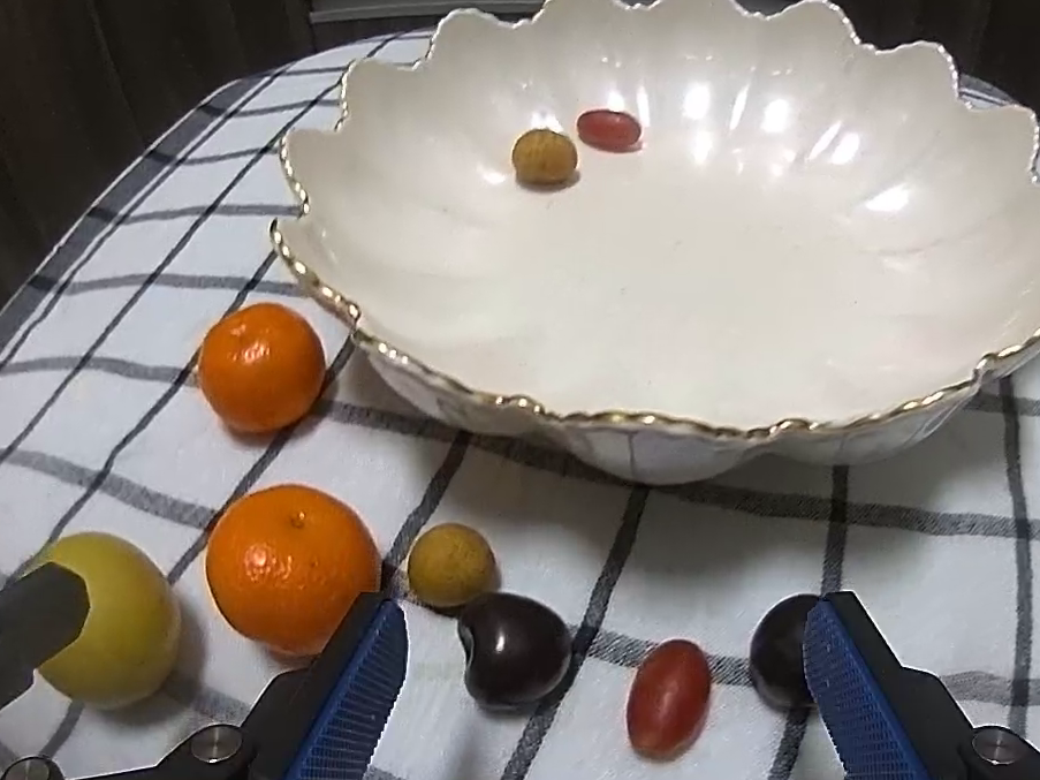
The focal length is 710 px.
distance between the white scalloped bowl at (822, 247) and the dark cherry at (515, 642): 19.8 centimeters.
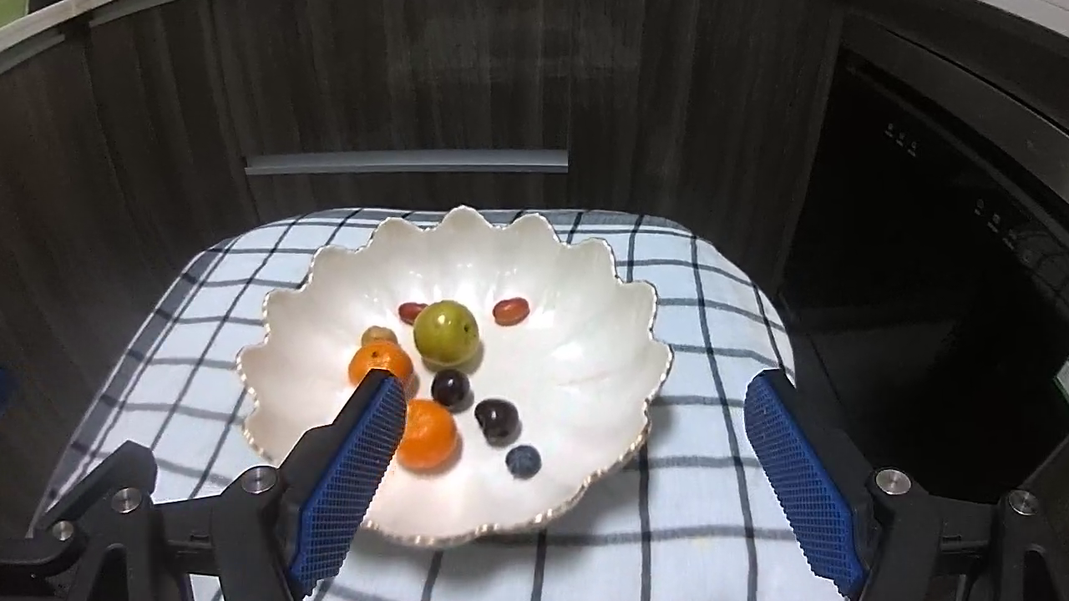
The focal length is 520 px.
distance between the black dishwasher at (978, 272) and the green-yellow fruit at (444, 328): 49.7 centimeters.
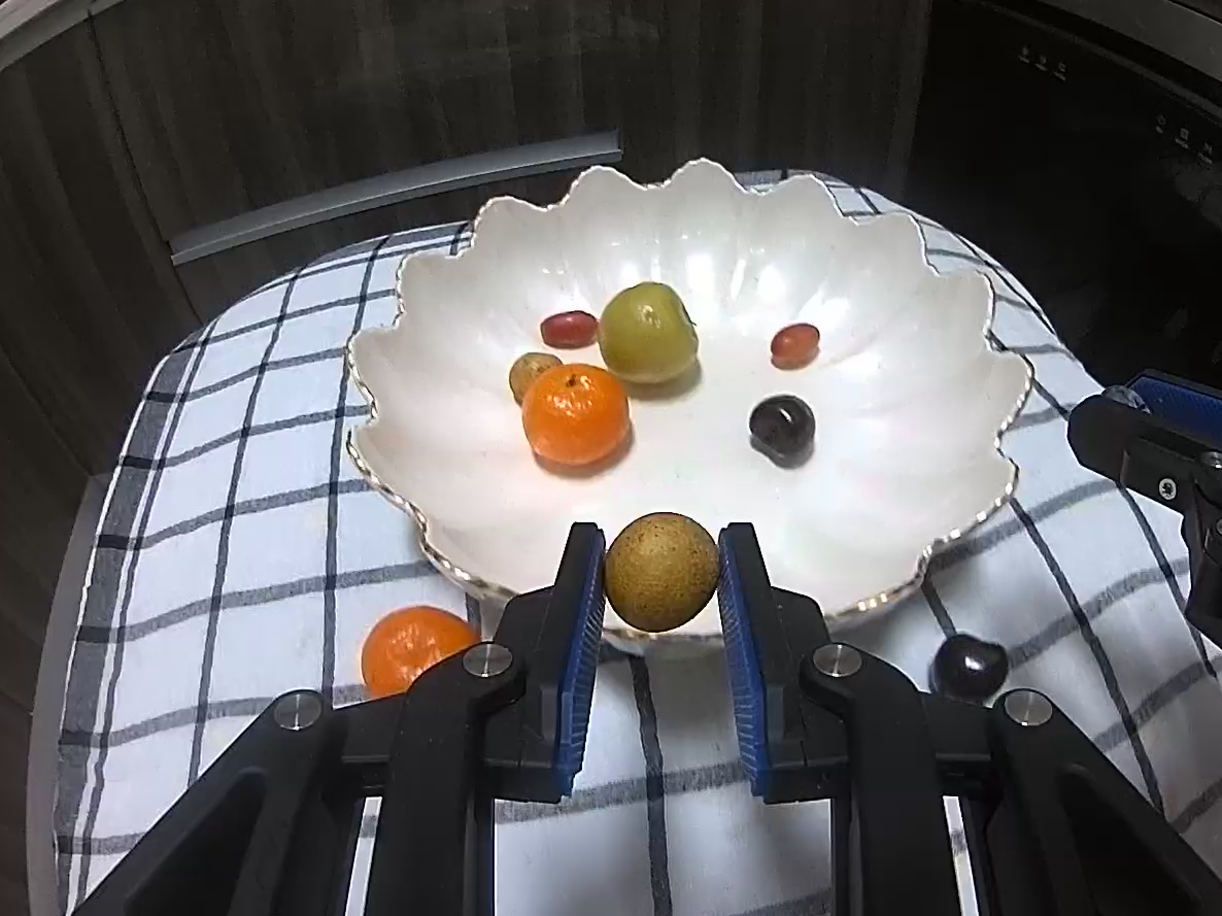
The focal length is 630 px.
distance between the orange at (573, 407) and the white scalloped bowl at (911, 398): 15.5 centimeters.
